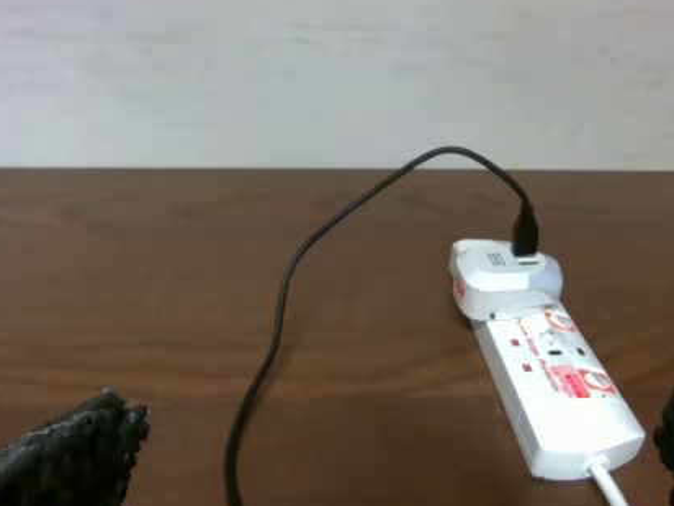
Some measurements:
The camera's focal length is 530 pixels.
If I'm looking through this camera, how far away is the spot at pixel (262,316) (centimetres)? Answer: Close to 39.9 centimetres.
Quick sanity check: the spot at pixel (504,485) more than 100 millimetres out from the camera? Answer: yep
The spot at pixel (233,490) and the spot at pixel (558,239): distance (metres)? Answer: They're about 0.369 metres apart.
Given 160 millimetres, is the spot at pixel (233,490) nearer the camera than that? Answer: nope
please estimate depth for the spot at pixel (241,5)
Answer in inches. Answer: That's 21.3 inches.
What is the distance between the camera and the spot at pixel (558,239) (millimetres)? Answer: Depth: 495 millimetres.
